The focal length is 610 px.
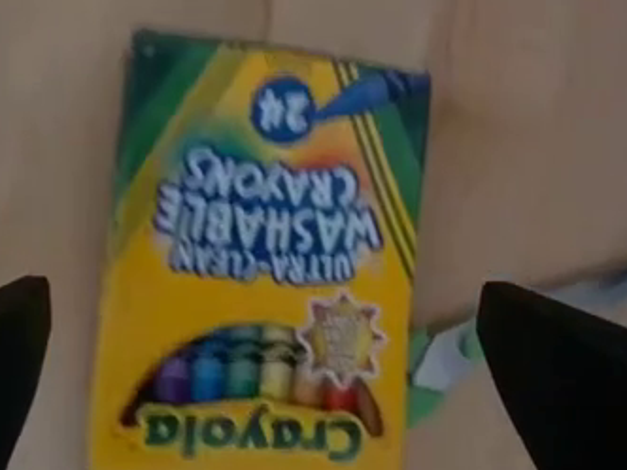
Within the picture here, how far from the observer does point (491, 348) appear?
0.358 ft

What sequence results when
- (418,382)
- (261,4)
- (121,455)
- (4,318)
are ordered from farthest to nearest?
(418,382) → (261,4) → (121,455) → (4,318)

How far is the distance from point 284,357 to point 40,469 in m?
0.08

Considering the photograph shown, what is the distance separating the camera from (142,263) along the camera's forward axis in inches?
5.57

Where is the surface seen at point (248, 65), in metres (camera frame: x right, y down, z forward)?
(-0.016, -0.041, 0.144)

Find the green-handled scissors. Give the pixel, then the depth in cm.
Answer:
(439, 357), 21.2 cm

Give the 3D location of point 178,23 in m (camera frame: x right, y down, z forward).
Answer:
(-0.037, -0.058, 0.161)

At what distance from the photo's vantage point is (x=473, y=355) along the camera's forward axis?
216mm

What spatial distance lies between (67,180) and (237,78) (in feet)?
0.19

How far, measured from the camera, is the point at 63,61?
0.504 ft

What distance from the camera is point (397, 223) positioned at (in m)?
0.16

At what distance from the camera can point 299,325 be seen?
0.15m

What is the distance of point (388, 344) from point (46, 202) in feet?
0.33

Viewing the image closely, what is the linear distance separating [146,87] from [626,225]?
179 millimetres

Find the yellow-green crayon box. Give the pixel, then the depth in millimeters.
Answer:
(259, 278), 151 millimeters

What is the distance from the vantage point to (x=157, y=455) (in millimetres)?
145

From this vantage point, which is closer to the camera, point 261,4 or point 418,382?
point 261,4

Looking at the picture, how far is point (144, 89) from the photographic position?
0.453 feet

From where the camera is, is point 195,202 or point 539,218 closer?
point 195,202
